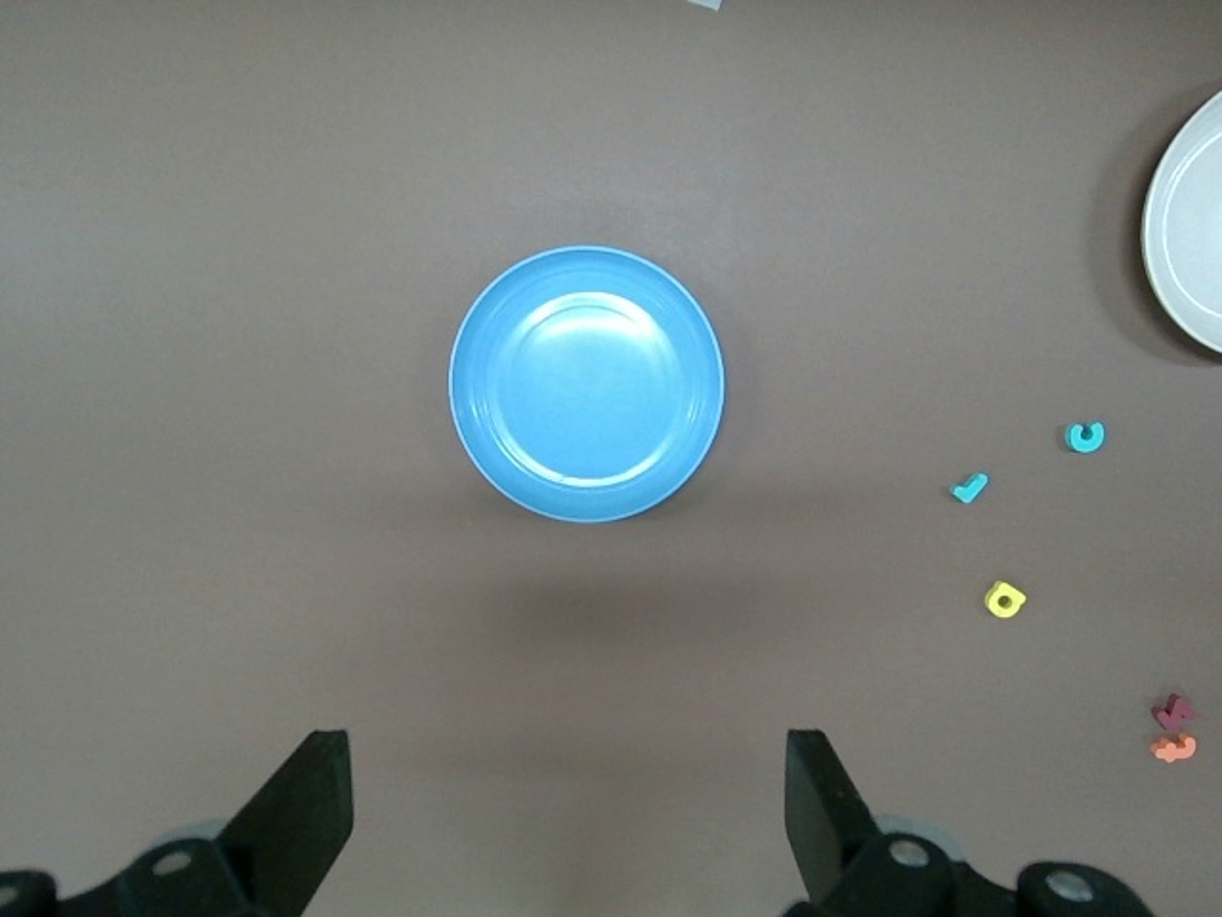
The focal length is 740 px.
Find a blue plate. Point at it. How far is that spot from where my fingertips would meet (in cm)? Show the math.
Where the fingertips would meet: at (570, 746), depth ~ 16.4 cm
Blue plate: at (587, 377), depth ~ 54.4 cm
Ahead = object depth - fingertip depth = 54.4 - 16.4 = 38.0 cm
Right of the fingertips ~ -1.2 cm
Down from the fingertips ~ -12.8 cm
Distance = sqrt(ahead**2 + right**2 + down**2) = sqrt(38.0**2 + (-1.2)**2 + (-12.8)**2) = 40.1 cm
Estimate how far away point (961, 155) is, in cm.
51.8
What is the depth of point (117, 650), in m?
0.597
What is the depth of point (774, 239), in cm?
53.2
